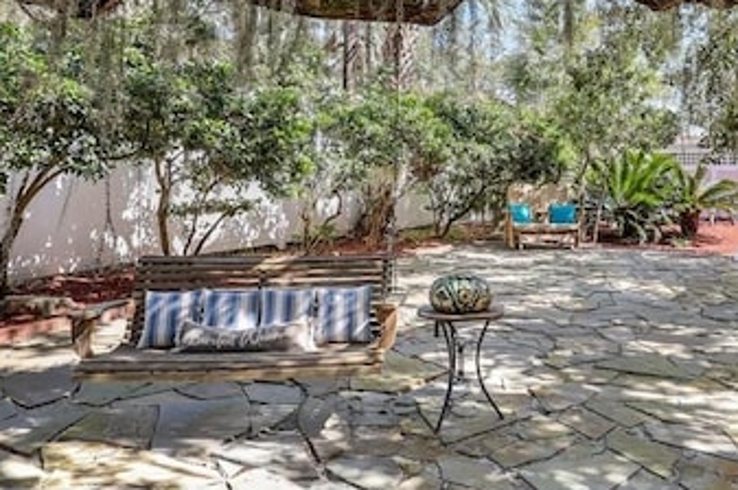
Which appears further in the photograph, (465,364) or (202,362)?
(465,364)

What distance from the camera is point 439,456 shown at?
2.91 meters

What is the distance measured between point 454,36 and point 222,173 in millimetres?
2335

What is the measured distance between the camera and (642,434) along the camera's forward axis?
9.90 feet

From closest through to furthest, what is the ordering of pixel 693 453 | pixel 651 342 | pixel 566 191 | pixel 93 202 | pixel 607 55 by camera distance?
pixel 693 453
pixel 651 342
pixel 93 202
pixel 607 55
pixel 566 191

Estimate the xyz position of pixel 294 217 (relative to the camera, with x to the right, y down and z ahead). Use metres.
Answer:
(-0.91, -0.38, 9.19)

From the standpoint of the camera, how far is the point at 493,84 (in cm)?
1045

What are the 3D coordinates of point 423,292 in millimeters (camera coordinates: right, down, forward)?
(494, 393, 6154)

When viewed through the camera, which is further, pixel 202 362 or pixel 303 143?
pixel 303 143

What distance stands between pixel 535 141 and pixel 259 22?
6.00 meters

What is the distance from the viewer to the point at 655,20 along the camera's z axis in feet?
16.9

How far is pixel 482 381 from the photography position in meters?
3.66

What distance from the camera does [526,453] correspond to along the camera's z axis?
2.89m

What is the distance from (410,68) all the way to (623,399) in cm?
642

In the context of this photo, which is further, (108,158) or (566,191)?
(566,191)

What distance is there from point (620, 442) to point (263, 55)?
11.0ft

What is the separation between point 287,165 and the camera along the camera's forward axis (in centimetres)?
574

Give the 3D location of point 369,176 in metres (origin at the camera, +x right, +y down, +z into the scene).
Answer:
(0.02, -0.76, 7.66)

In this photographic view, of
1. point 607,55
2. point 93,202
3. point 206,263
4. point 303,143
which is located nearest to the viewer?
point 206,263

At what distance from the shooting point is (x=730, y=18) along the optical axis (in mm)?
5698

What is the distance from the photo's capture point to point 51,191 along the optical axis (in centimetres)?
671

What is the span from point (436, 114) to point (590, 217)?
10.2ft

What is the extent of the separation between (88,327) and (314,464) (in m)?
1.17
